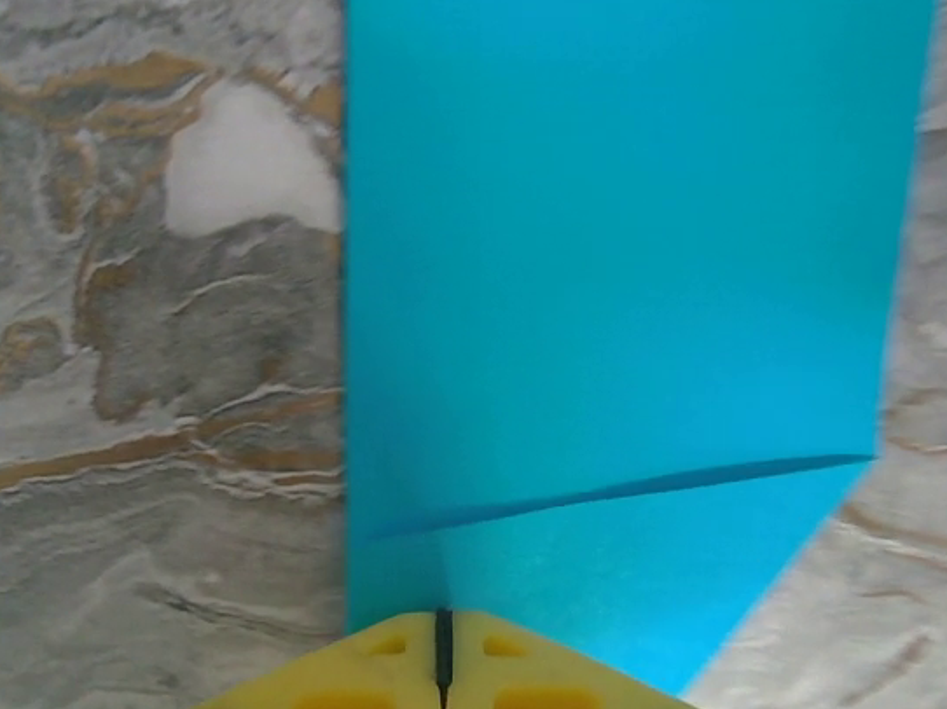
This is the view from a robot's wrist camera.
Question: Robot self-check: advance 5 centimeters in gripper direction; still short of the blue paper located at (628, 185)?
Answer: No.

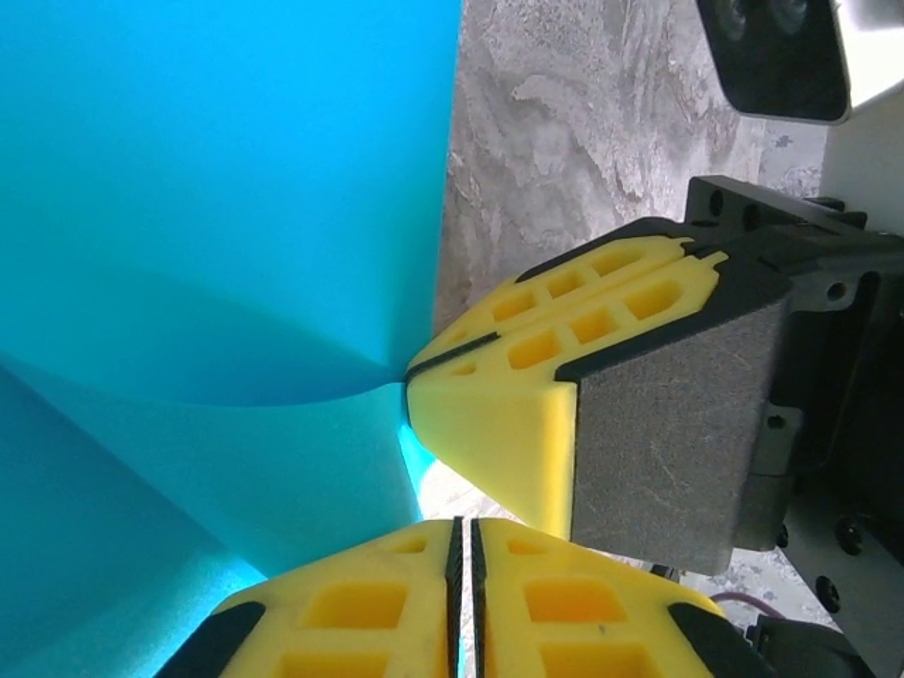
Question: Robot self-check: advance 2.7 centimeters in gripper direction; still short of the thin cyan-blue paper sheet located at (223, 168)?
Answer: No.

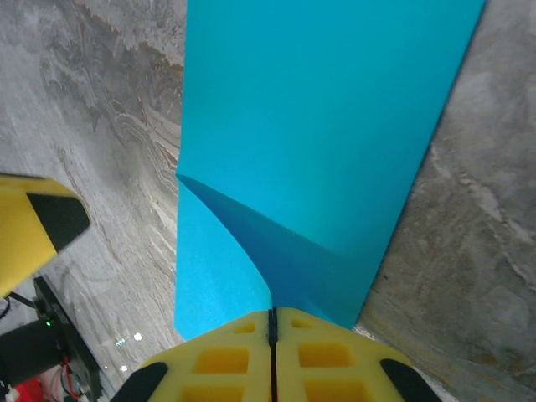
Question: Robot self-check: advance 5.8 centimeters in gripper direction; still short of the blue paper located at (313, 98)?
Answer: No.

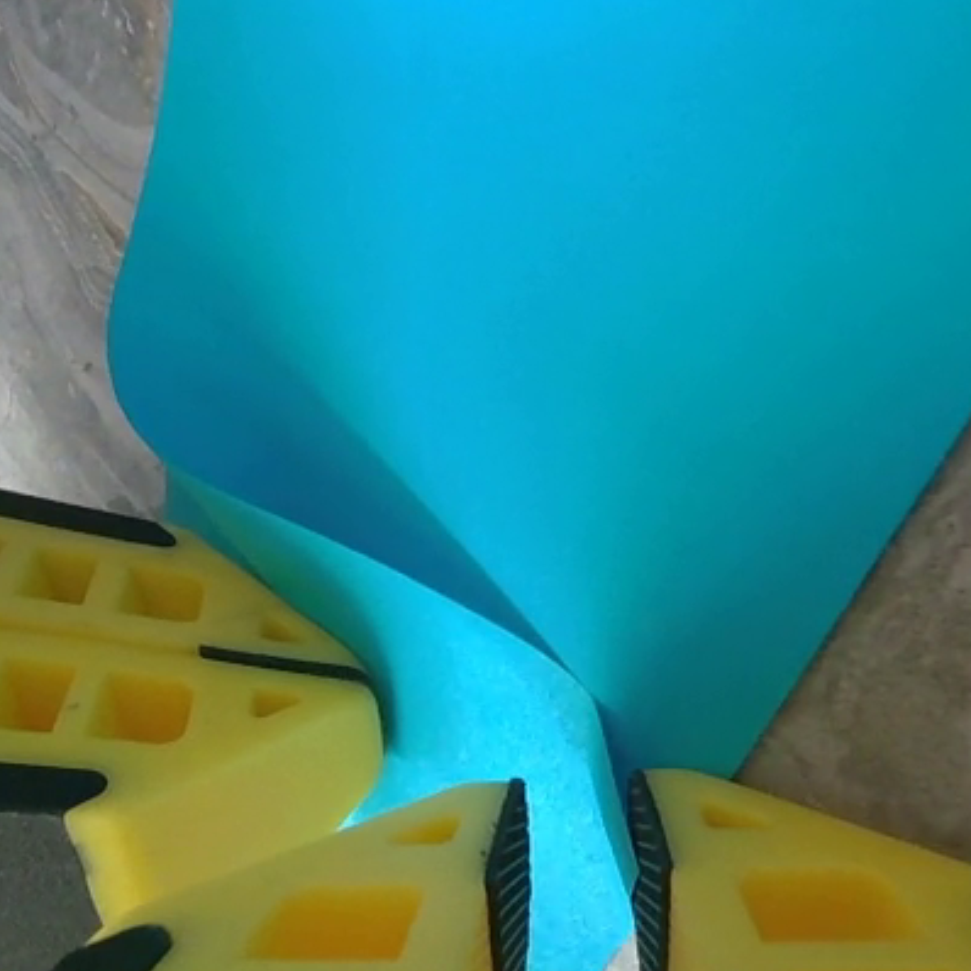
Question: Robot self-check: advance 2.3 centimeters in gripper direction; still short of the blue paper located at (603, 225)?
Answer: No.

